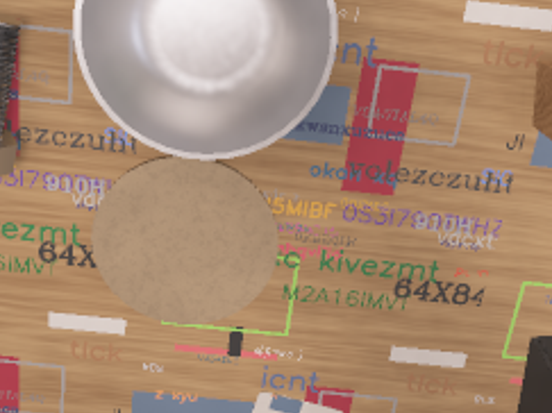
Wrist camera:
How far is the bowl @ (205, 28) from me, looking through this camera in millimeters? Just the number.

324

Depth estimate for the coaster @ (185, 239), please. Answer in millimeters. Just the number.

371

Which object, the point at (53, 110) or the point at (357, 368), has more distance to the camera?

point at (357, 368)

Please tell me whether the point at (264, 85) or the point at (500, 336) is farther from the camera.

point at (500, 336)

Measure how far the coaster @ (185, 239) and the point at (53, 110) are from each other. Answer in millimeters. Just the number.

98

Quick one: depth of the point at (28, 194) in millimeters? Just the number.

361

